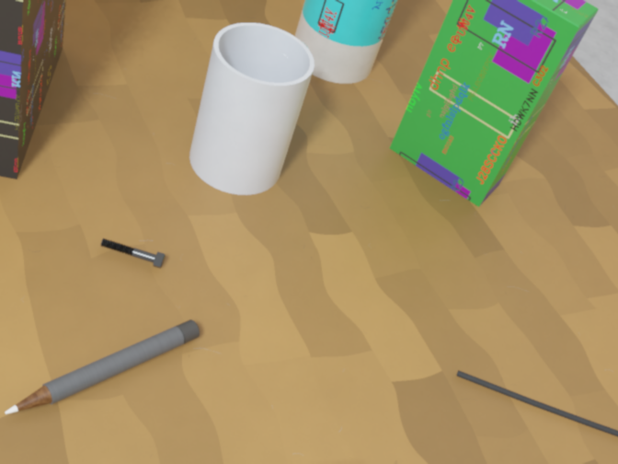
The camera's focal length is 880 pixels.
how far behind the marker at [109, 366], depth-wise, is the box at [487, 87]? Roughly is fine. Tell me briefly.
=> The depth of the box at [487, 87] exceeds that of the marker at [109, 366] by 15 cm.
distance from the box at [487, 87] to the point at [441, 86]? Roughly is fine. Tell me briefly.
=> Straight-line distance, the box at [487, 87] to the point at [441, 86]: 4 cm.
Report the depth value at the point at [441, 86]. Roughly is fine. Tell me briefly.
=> The distance between the lens and the point at [441, 86] is 67 cm.
